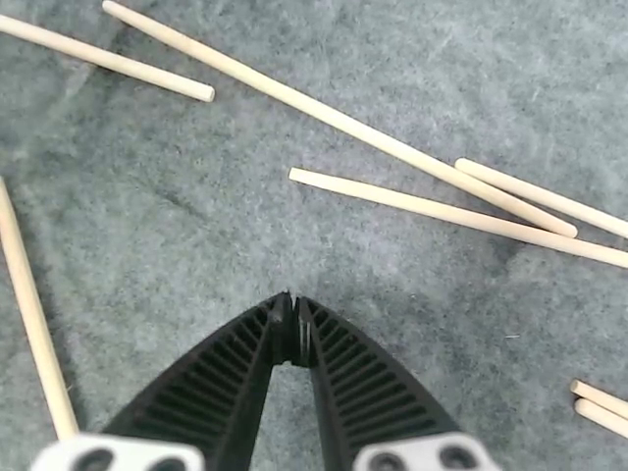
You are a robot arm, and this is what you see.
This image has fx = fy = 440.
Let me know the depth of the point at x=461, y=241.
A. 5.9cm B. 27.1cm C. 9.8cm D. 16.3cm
D
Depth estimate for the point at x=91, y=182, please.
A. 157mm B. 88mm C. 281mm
A
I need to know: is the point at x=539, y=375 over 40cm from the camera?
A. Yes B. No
B
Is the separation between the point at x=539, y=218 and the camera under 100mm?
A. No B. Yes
A
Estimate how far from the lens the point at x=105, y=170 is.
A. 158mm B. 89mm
A
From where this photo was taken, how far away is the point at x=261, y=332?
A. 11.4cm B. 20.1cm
A
